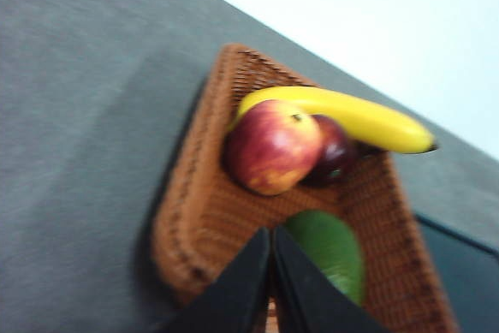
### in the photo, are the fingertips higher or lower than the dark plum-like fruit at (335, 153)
lower

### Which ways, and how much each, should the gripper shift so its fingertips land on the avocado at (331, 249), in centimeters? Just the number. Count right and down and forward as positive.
[+3.5, +7.1, +9.4]

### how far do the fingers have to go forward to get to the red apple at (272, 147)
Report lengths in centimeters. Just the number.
16.0

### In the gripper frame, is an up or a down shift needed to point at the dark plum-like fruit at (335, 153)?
down

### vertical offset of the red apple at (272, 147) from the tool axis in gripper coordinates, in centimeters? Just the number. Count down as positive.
+3.0

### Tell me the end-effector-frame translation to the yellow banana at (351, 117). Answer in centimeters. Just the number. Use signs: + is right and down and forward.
[+7.6, +3.6, +25.7]

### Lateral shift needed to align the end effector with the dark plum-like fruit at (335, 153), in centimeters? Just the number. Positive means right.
+5.6

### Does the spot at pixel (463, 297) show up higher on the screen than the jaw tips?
no

